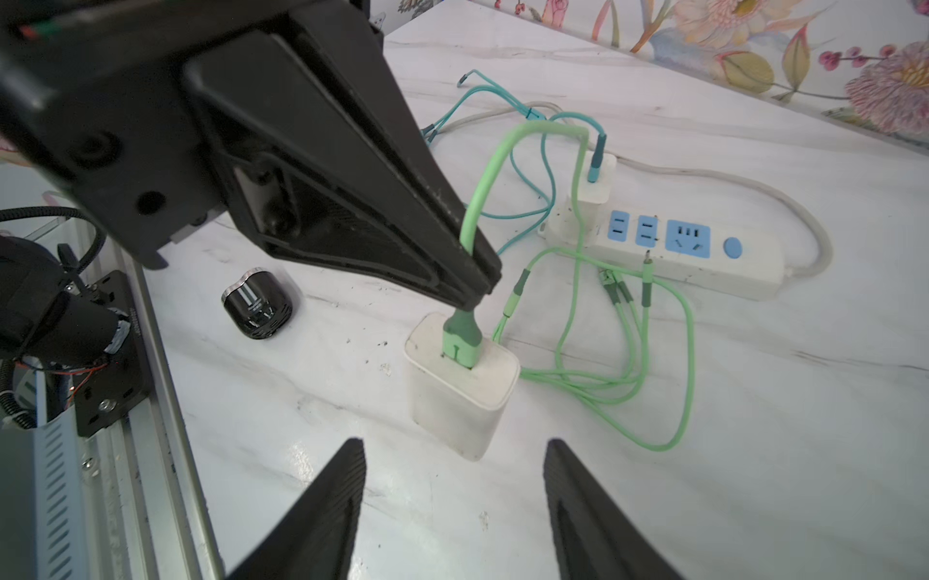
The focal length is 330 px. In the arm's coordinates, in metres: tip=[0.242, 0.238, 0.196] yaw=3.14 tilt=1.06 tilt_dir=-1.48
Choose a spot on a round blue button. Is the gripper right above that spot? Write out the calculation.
Round blue button: at (730, 246)
Spot straight below the gripper: (492, 492)
Error right in the image: about 0.216 m
Error up in the image: about 0.166 m
Image right, in the arm's axes = (cos(yaw), sin(yaw)) = (cos(3.14), sin(3.14)) = (-1.000, 0.002)
Image up, in the arm's axes = (-sin(yaw), cos(yaw)) = (-0.002, -1.000)
Move = error right * image right + error up * image up = 0.216 * (-1.000, 0.002) + 0.166 * (-0.002, -1.000) = (-0.216, -0.166) m
New position = tip + move = (0.242, 0.238) + (-0.216, -0.166) = (0.026, 0.072) m
Distance to move = sqrt((-0.216)^2 + (-0.166)^2) = 0.272 m
Lined up (within 0.02 m)? 0.272 >= 0.02, so no
